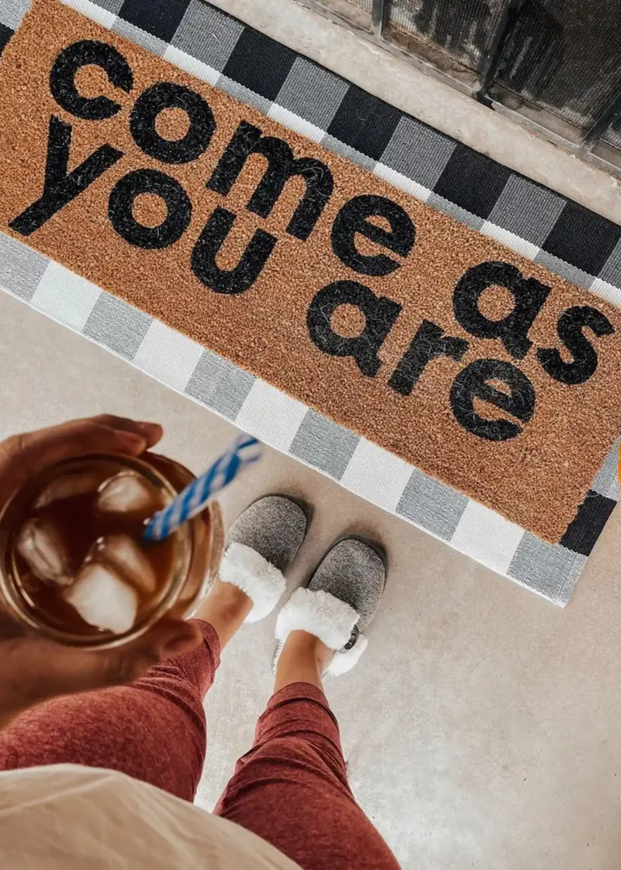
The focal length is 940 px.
**Before I pick it up, is the ice cube at [103, 598] wider than 0.54 inches?**
yes

**What is the direct line distance between the ice cube at [103, 598] and the blue and white striped straw at [203, 489]?**
Roughly 2.5 inches.

